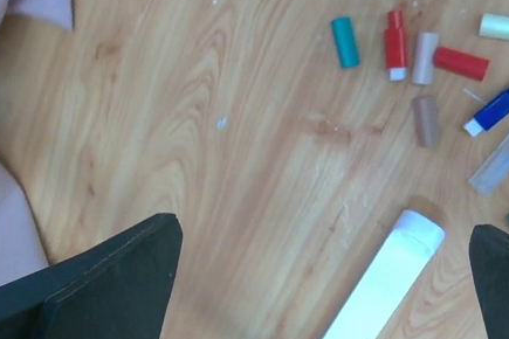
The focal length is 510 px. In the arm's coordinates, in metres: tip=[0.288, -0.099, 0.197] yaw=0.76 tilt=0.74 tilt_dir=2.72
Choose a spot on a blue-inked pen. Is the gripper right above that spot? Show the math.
Blue-inked pen: pixel (502, 104)
Going straight down, the gripper lands at: (417, 142)
Error right in the image ≈ 0.048 m
Error up in the image ≈ 0.027 m
Image right, in the arm's axes = (cos(yaw), sin(yaw)) = (cos(0.76), sin(0.76)) = (0.725, 0.689)
Image up, in the arm's axes = (-sin(yaw), cos(yaw)) = (-0.689, 0.725)
Move = error right × image right + error up × image up = 0.048 × (0.725, 0.689) + 0.027 × (-0.689, 0.725) = (0.016, 0.053) m
Goal = tip + move = (0.288, -0.099) + (0.016, 0.053) = (0.304, -0.046) m
Distance to move = √(0.016² + 0.053²) = 0.055 m
Lined up (within 0.02 m)? 0.055 ≥ 0.02, so no
